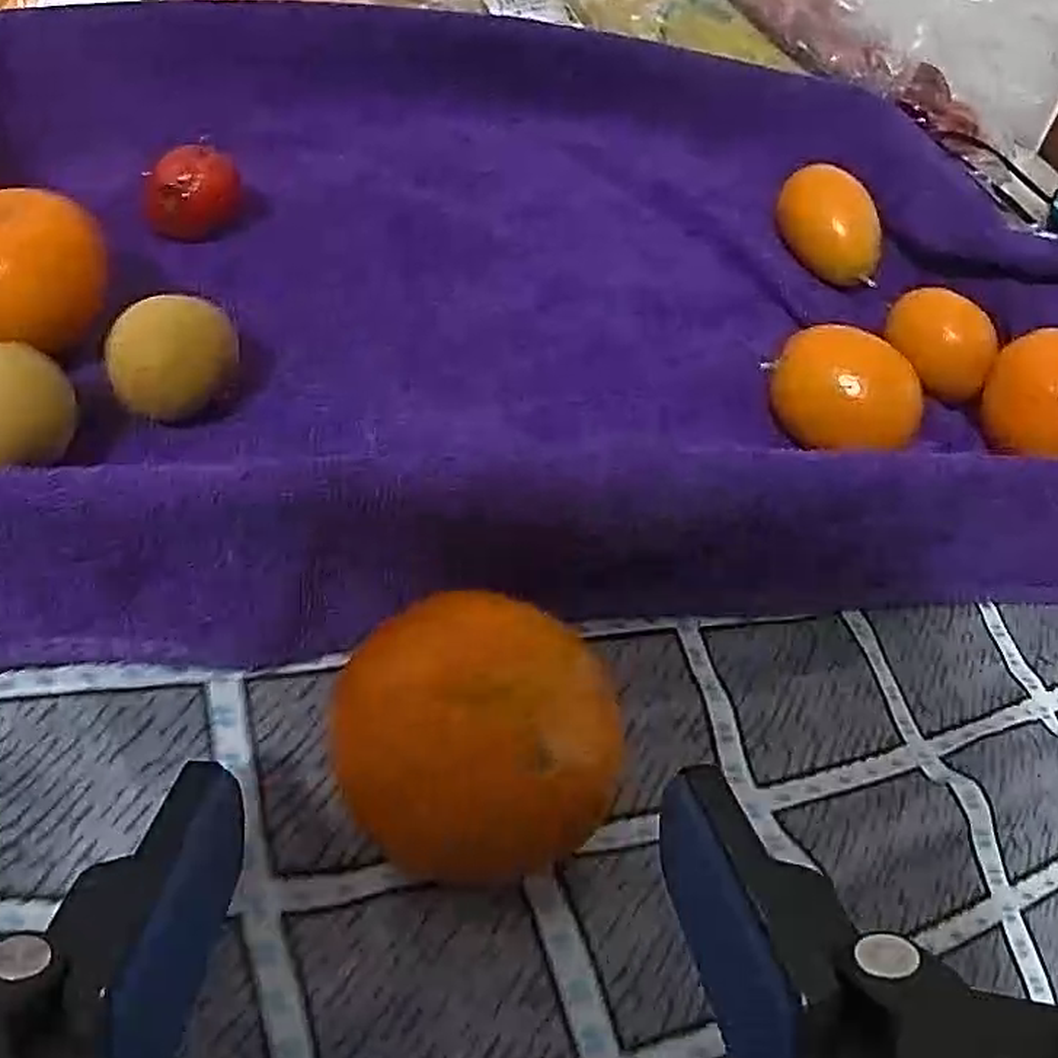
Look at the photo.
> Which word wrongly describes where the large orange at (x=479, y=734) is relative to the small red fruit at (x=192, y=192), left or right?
left
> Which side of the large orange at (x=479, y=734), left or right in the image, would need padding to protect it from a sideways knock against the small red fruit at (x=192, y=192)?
left
